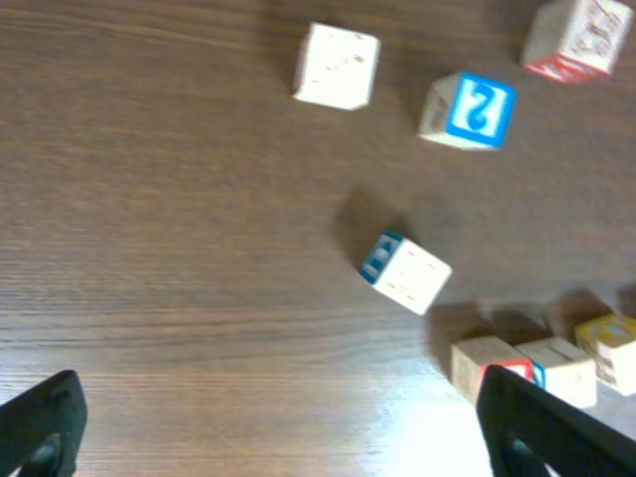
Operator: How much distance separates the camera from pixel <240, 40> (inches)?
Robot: Approximately 8.4 in.
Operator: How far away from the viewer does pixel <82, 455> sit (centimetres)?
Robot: Roughly 23.6 cm.
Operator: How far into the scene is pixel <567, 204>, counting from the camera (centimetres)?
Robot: I'd say 26.7 cm.
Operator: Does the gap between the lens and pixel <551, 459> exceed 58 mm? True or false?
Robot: true
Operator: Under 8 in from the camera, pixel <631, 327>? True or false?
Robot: false
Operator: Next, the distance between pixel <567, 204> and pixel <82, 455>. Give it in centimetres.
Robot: That's roughly 32.0 cm.
